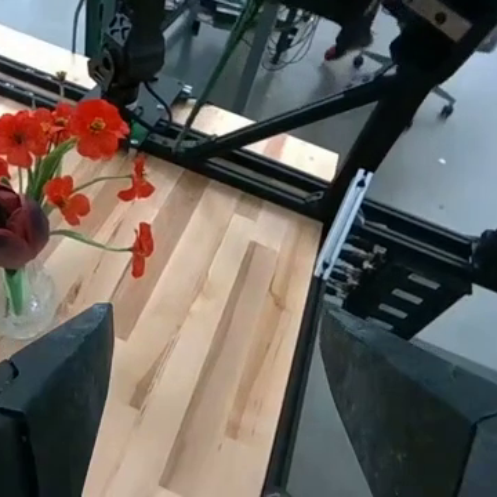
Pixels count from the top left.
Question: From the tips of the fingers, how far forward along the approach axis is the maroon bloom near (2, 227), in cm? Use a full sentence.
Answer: In the gripper's forward direction, the gap from the tips to the maroon bloom near (2, 227) measures 9.8 cm.

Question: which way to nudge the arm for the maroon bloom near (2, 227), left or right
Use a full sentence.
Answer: To bring the tool in line with the maroon bloom near (2, 227), nudge it left.

